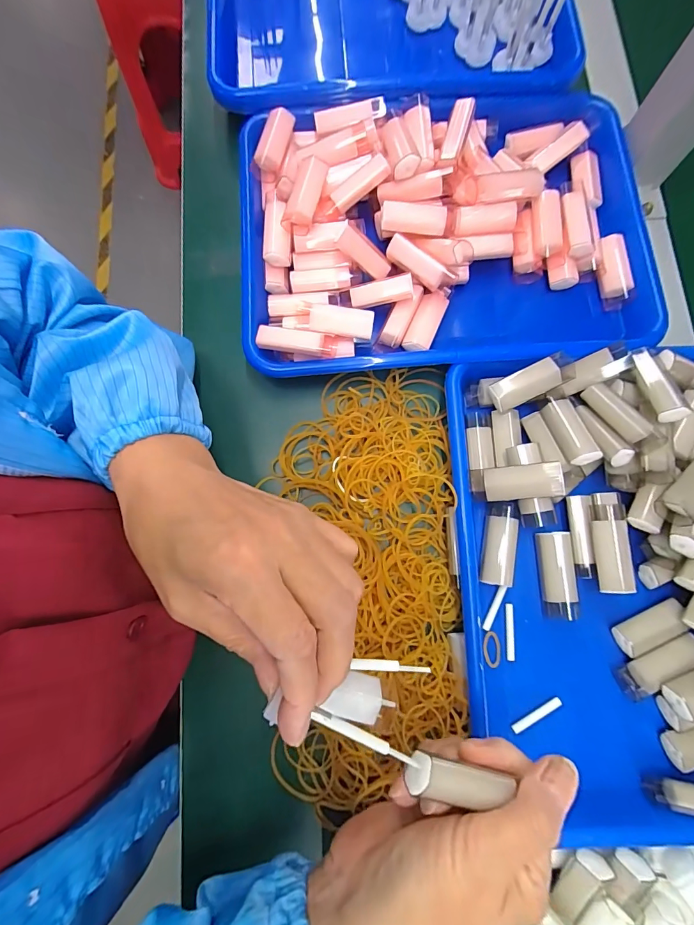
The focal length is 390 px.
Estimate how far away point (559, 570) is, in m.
0.280
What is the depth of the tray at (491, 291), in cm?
32.6
